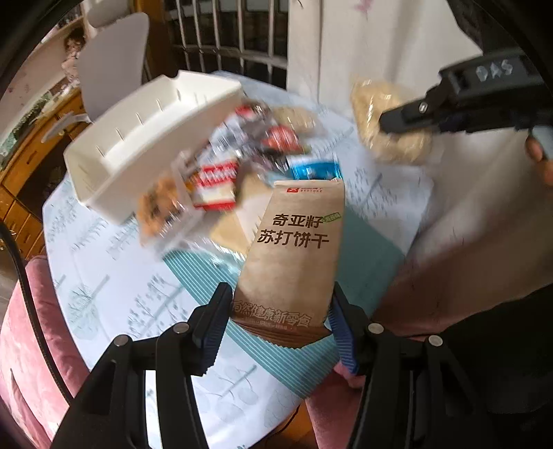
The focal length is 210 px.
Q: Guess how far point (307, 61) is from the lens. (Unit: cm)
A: approximately 34 cm
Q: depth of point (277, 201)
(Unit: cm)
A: approximately 15 cm
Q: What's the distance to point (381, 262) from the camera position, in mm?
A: approximately 289 mm
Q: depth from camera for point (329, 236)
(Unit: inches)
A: approximately 5 in
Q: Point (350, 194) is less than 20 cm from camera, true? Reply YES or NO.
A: NO
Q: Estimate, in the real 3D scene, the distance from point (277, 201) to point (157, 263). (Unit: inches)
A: approximately 9 in
